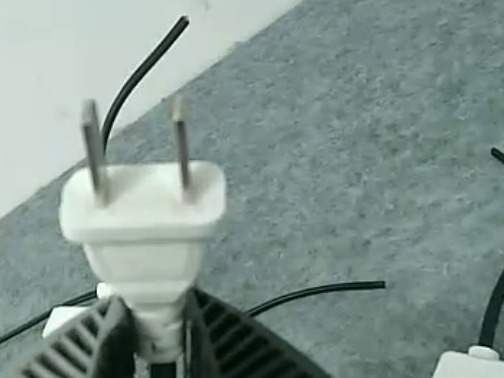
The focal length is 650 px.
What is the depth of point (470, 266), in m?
0.31
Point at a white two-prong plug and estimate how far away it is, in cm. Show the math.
Location: (143, 220)
Edge pixels: (60, 202), (204, 241)
Size in the image = sqrt((204 - 60)^2 + (241 - 202)^2) = 149 px
True size: about 2.2 cm
Depth = focal length * true size / size in the image = 650 * 2.2 / 149 = 9.6 cm
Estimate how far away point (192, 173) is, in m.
0.10
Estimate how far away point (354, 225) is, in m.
0.35
